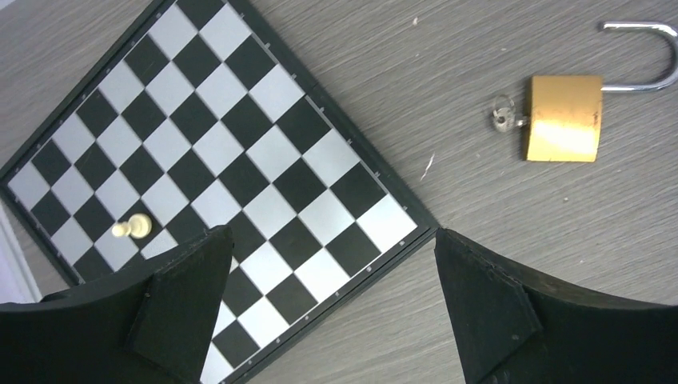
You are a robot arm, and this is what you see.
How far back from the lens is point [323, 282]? Roughly 29.8 centimetres.
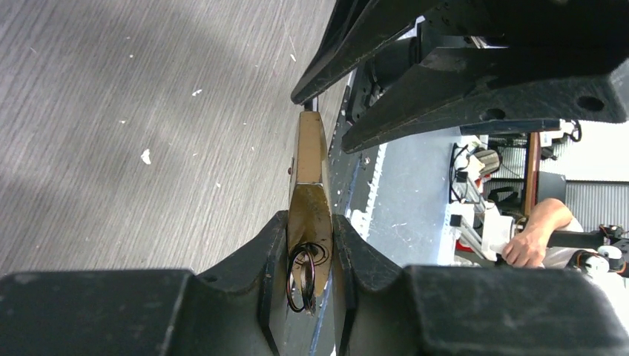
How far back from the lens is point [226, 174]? Roughly 27.7 centimetres.
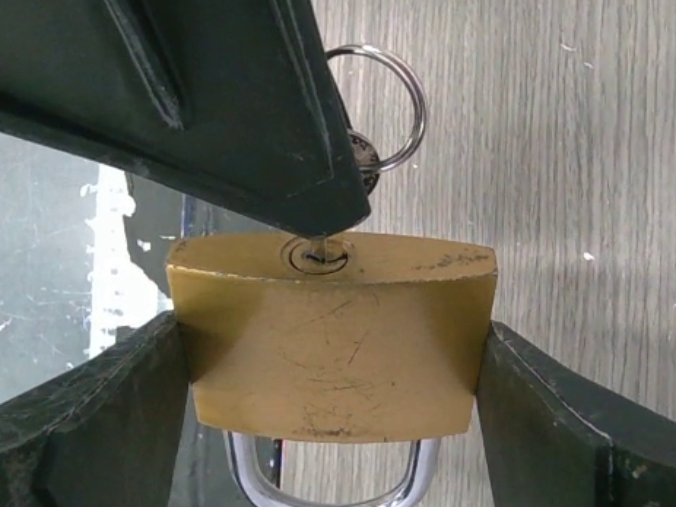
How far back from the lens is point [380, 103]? Roughly 27.2 centimetres.
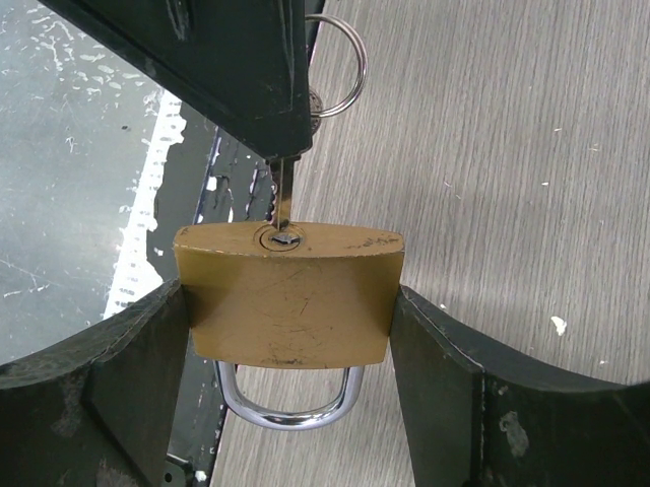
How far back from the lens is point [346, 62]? Roughly 32.8 centimetres.
